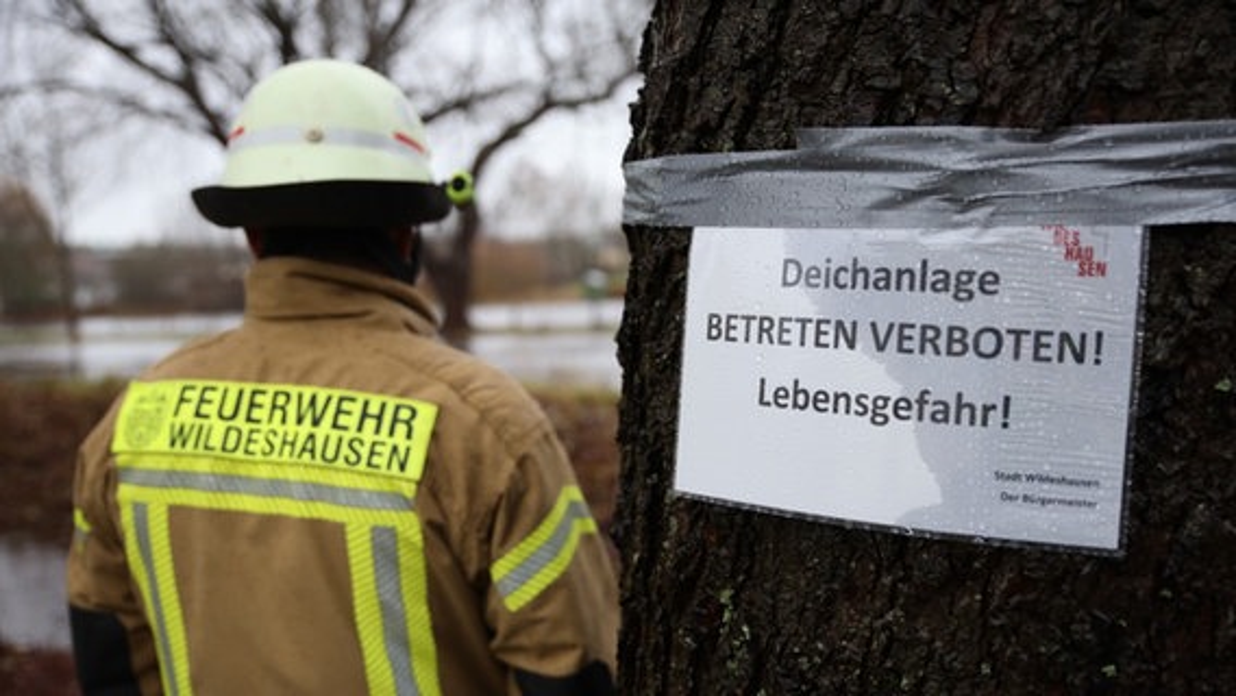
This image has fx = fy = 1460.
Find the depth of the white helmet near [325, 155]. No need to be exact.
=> Approximately 65 in.
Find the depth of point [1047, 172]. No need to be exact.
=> Approximately 39 in.
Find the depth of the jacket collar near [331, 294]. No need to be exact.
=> Approximately 61 in.
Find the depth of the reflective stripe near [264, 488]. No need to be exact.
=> Approximately 57 in.
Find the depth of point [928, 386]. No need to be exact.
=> Approximately 39 in.
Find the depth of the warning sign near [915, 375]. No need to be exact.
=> Approximately 39 in.
